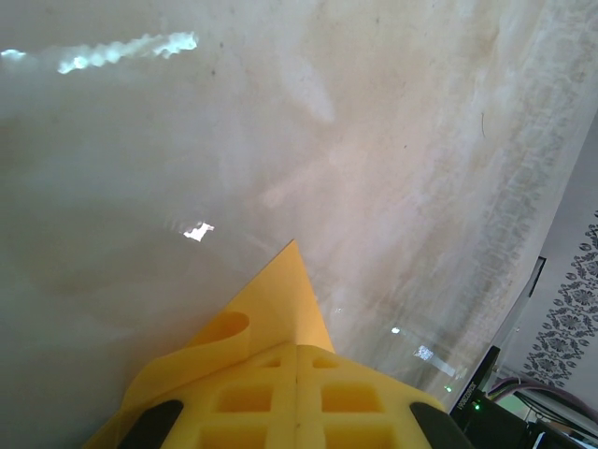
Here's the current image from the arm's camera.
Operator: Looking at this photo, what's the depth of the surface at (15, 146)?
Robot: ~0.038 m
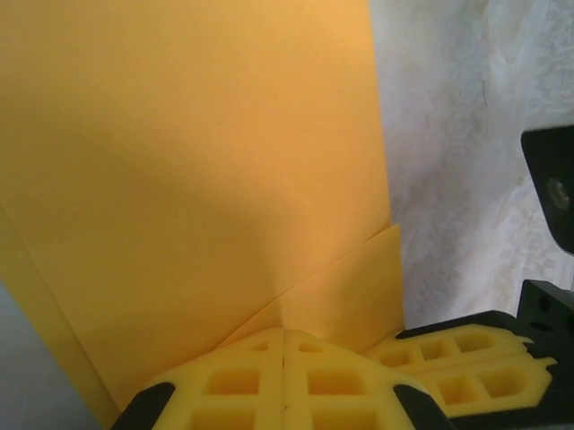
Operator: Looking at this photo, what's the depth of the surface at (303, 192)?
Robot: ~0.093 m
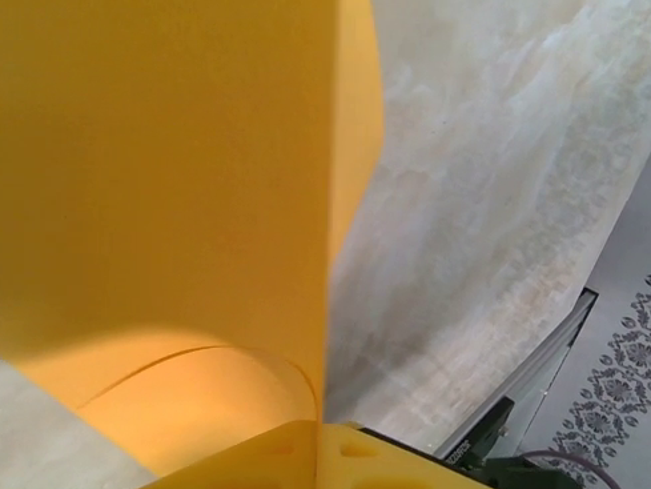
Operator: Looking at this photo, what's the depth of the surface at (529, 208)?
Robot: ~0.263 m
